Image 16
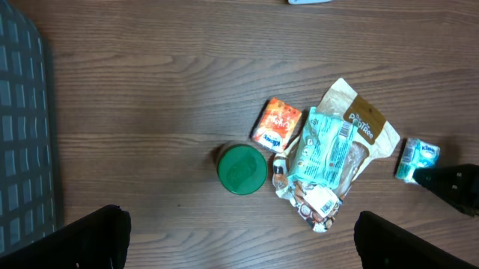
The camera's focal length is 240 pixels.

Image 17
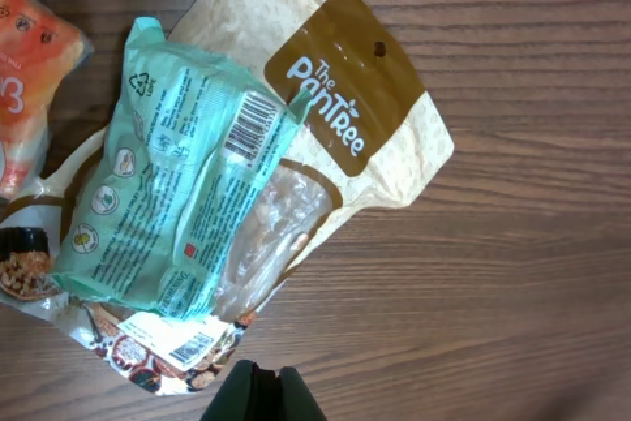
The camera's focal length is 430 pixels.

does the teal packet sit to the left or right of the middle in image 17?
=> left
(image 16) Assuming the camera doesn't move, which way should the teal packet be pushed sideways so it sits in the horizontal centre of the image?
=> left
